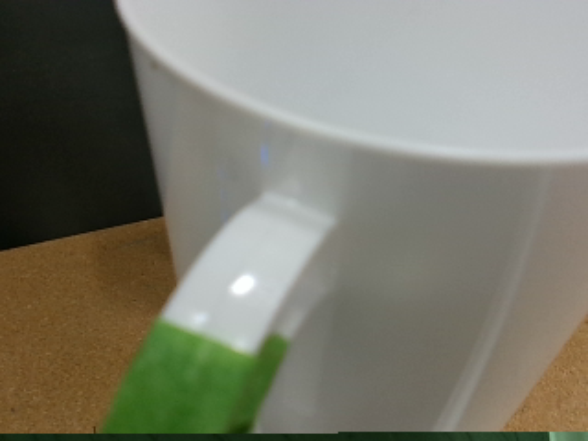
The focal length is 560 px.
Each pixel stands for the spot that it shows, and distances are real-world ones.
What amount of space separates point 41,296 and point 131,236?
0.122 metres

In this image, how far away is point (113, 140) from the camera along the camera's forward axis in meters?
0.622

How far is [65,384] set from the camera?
0.453m

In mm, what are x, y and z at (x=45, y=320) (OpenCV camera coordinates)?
(-237, 93, 521)

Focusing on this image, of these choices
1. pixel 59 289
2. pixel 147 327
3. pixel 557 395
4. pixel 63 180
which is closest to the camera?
pixel 557 395

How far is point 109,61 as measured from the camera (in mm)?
584

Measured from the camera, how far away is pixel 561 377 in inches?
17.61

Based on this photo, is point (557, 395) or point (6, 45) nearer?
point (557, 395)

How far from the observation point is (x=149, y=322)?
51.5 centimetres

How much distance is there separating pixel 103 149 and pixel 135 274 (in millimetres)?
148

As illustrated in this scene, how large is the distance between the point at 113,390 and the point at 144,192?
277mm

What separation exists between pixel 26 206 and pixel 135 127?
0.146m

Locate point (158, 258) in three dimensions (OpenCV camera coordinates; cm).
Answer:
(-15.5, 4.1, 60.4)

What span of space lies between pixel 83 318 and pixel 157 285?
0.074 m

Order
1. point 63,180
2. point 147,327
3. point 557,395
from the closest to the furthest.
point 557,395
point 147,327
point 63,180

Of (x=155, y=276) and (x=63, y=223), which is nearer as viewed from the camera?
(x=155, y=276)

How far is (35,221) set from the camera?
2.076ft

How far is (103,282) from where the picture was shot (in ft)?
1.871

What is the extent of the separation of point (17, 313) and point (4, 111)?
0.202m

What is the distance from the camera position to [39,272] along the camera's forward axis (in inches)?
23.05

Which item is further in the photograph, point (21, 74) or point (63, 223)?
point (63, 223)

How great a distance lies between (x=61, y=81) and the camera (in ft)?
1.877

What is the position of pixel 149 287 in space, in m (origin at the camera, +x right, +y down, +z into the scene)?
(-0.152, 0.067, 0.559)
